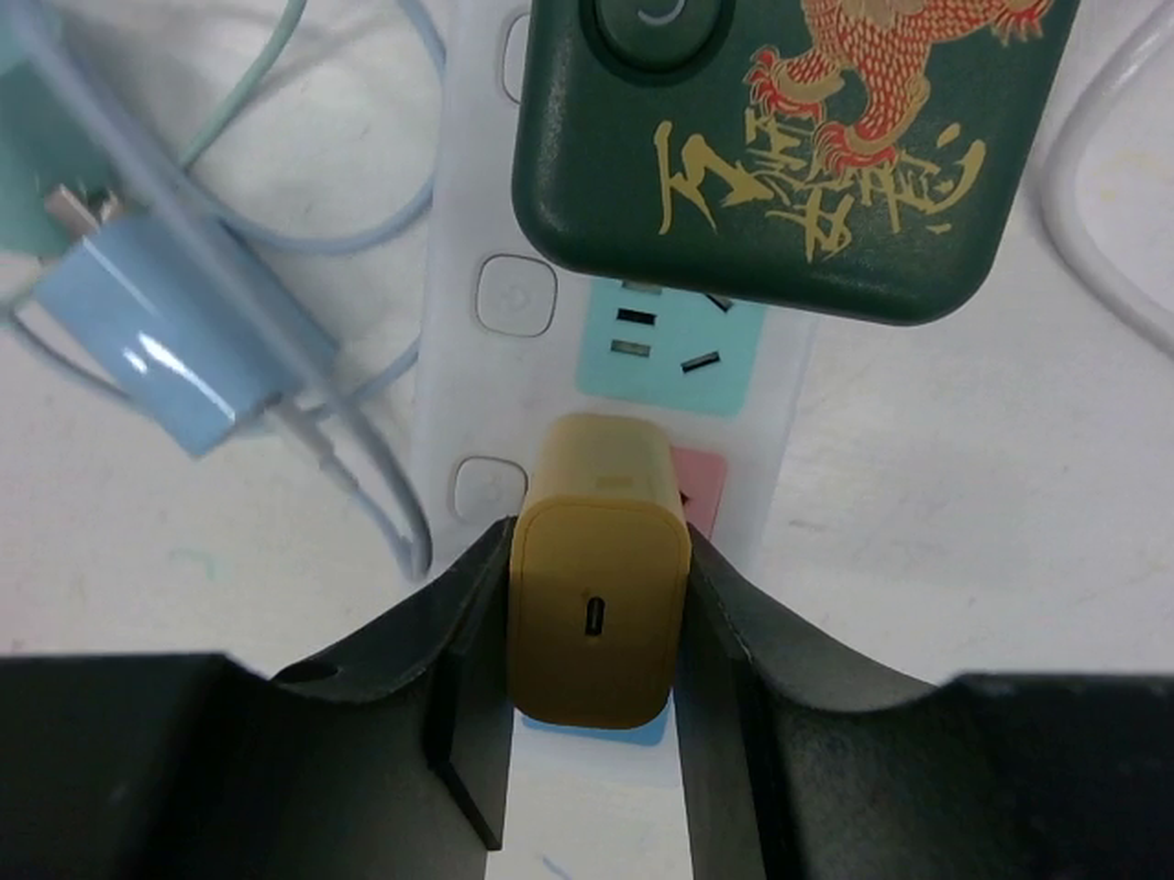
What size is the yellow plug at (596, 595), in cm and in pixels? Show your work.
True size: about 5.6 cm
Endpoints: (582, 724), (616, 418)
Apparent size = sqrt((616 - 582)^2 + (724 - 418)^2) = 308 px
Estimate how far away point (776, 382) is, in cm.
13.9
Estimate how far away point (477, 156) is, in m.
0.13
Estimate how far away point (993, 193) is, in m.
0.09
